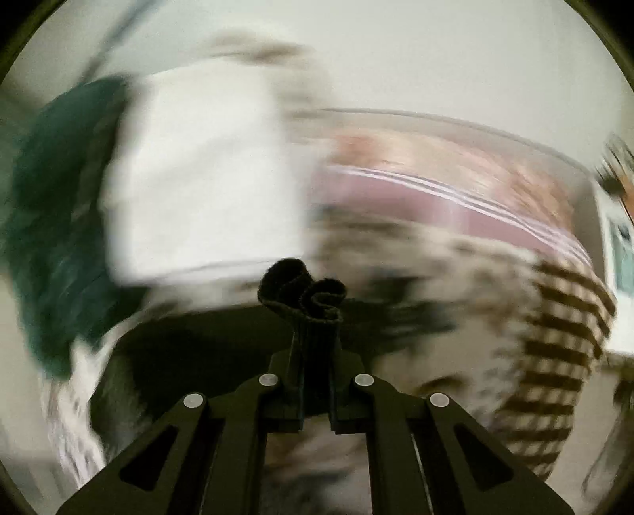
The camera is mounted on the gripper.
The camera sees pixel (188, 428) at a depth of 5.1 centimeters.
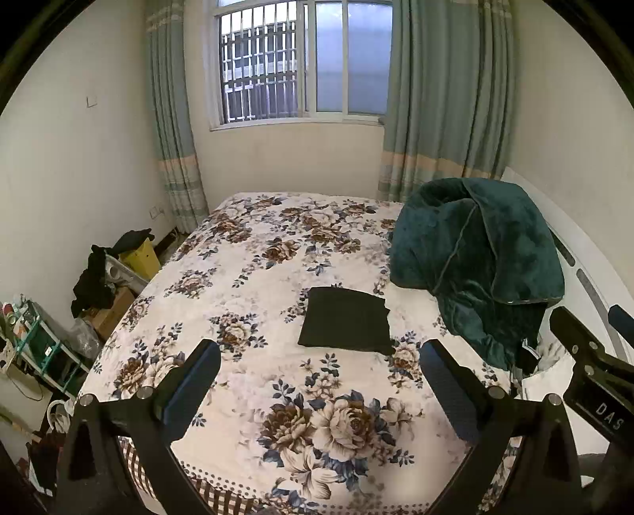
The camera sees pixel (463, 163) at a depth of 126.2 centimeters.
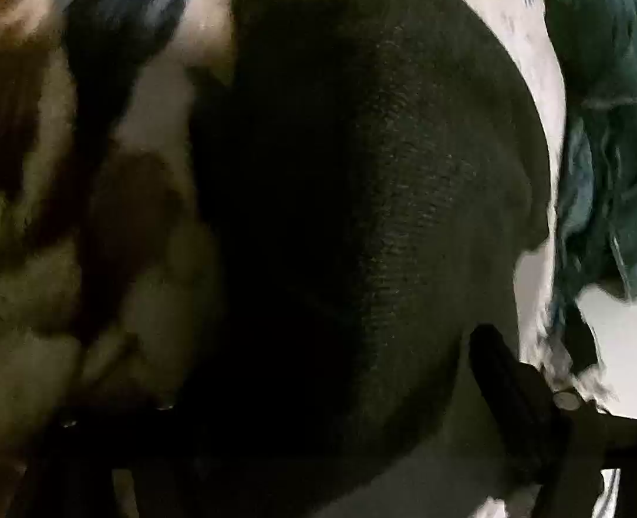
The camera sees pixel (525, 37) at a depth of 31.2 centimeters.
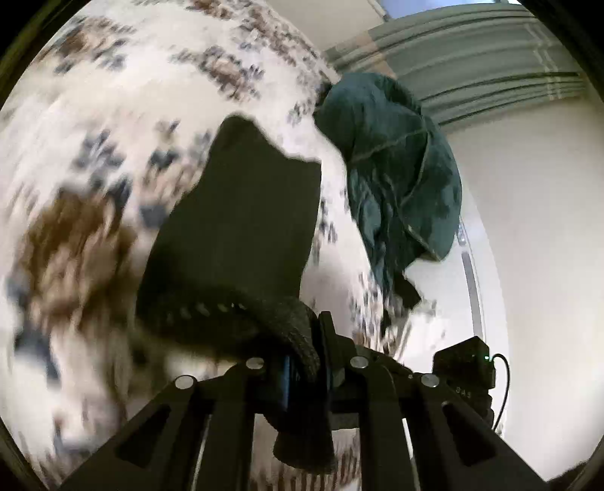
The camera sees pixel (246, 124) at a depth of 40.8 centimeters.
